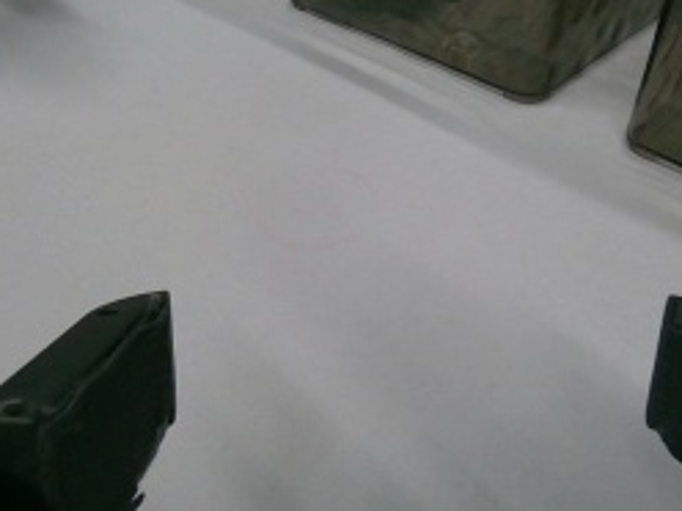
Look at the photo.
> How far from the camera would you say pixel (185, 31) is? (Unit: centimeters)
29.6
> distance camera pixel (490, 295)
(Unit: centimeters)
16.4
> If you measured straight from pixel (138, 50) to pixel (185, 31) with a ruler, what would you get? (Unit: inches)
1.0
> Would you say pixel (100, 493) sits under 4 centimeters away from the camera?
No.
